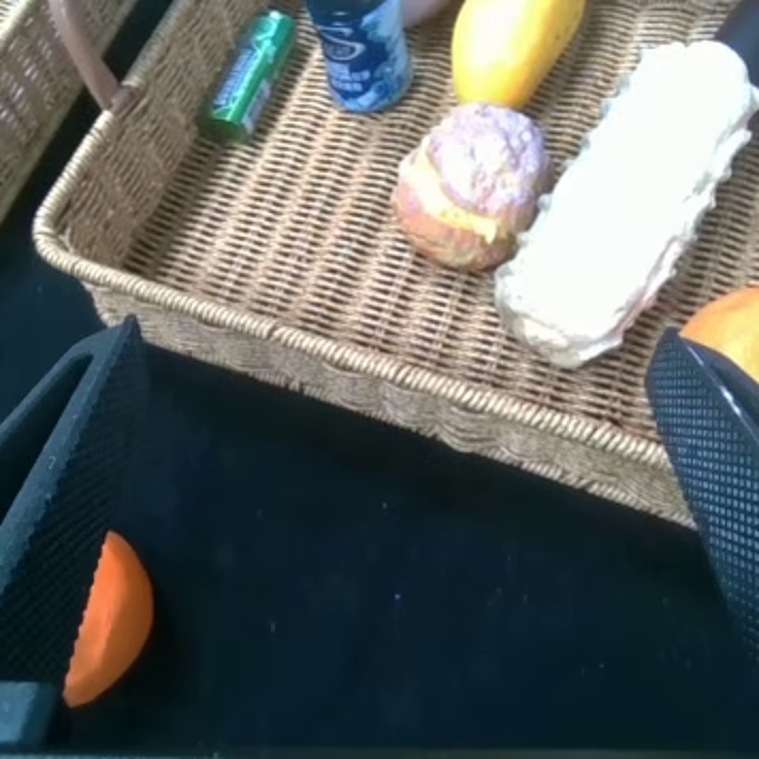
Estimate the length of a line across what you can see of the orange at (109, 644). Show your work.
Real size ≈ 5.9 cm
Opposite edges: (94, 700), (136, 555)
Size in the image = sqrt((136 - 94)^2 + (700 - 555)^2) = 151 px
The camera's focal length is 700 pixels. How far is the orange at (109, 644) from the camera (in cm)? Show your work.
Distance = focal length * real size / size in the image = 700 * 5.9 / 151 = 27.4 cm
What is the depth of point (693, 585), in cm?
28.8
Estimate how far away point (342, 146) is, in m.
0.395
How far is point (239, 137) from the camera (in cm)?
39.4
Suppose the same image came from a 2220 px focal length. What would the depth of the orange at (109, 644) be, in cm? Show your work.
Distance = focal length * real size / size in the image = 2220 * 5.9 / 151 = 86.7 cm
